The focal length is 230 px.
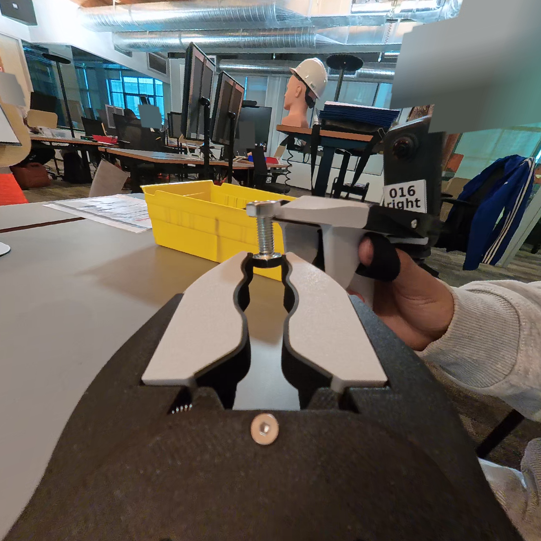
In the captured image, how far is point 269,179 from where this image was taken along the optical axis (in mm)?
4794

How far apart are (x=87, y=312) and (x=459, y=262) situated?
3.77 meters

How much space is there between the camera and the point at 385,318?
0.20 m

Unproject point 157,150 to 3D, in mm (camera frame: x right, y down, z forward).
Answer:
(-1630, -1738, 3343)

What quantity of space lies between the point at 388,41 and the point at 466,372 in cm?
542.9

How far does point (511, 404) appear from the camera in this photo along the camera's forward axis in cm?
21.4

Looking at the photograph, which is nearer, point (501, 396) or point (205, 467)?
point (205, 467)

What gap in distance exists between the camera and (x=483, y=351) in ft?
0.64

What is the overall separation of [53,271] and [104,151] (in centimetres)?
259.7

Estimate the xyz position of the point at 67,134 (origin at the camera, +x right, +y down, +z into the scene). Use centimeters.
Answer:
(-318.7, -212.4, 361.0)

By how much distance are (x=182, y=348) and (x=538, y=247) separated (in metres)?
5.74

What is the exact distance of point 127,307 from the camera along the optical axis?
10.61 inches

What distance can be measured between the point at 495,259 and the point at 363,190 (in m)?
1.29

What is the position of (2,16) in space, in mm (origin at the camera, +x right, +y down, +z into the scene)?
(-5561, -5255, 4762)

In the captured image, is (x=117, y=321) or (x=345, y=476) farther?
(x=117, y=321)

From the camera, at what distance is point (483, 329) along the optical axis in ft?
0.64

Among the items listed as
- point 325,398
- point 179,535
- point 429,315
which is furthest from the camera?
point 429,315

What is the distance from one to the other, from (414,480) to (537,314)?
0.822ft

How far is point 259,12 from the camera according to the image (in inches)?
145.39

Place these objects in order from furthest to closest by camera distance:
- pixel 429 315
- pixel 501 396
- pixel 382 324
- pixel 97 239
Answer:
1. pixel 97 239
2. pixel 501 396
3. pixel 429 315
4. pixel 382 324

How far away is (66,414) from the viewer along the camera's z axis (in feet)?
0.53

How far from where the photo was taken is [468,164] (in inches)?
185.66

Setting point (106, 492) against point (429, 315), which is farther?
point (429, 315)
